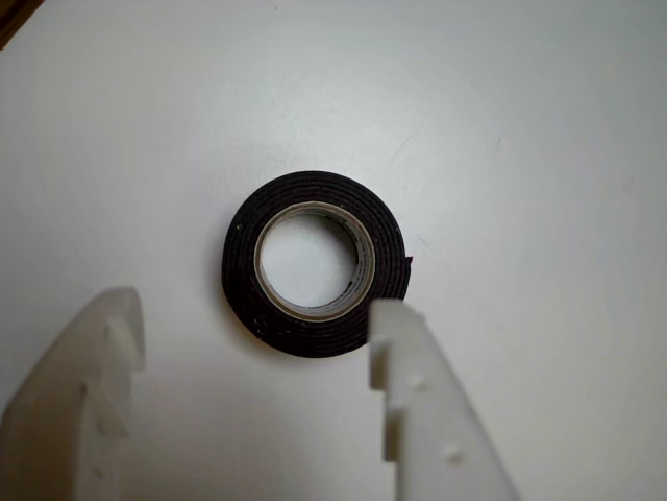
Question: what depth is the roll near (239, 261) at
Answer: approx. 15.1 centimetres

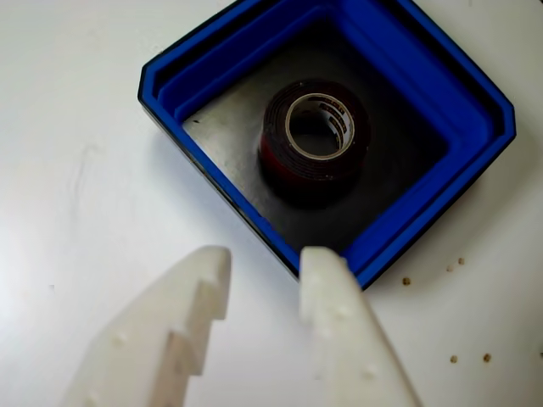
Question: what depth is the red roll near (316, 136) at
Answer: approx. 19.2 centimetres

